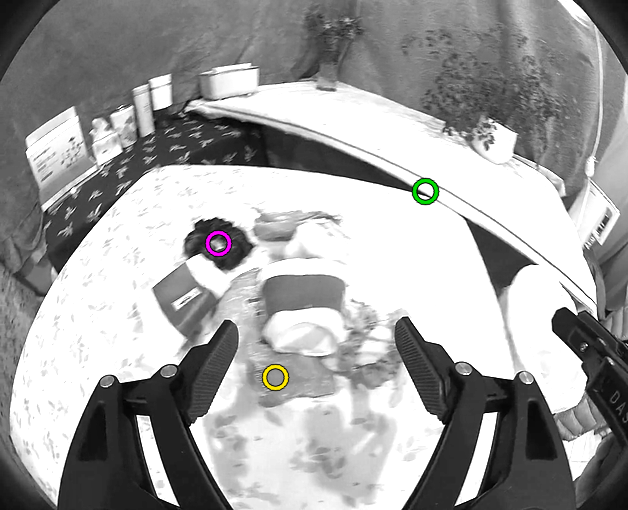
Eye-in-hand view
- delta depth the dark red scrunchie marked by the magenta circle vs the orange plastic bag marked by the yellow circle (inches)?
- Around 3.8 in
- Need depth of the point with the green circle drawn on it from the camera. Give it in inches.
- Around 16.9 in
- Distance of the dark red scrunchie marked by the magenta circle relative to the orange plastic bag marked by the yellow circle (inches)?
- Around 6.7 in
